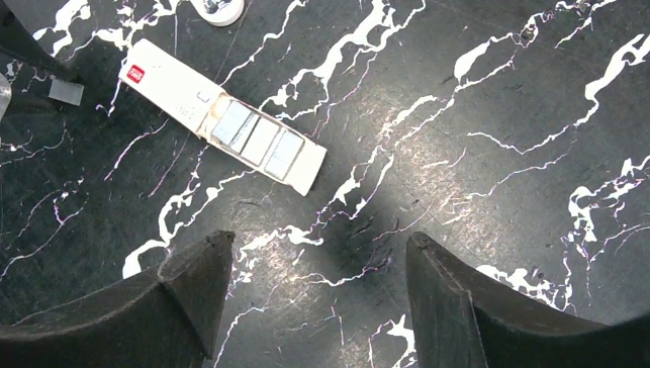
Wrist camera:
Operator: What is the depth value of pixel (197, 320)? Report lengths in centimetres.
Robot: about 11.3 cm
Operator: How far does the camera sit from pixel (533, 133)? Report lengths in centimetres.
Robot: about 24.2 cm
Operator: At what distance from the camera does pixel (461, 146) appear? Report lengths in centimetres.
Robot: about 24.6 cm
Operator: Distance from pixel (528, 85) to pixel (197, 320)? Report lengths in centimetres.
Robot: about 21.5 cm
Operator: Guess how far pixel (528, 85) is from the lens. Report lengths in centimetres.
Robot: about 24.2 cm
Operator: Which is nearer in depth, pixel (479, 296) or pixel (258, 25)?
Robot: pixel (479, 296)
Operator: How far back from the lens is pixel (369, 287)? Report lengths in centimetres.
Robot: about 25.3 cm
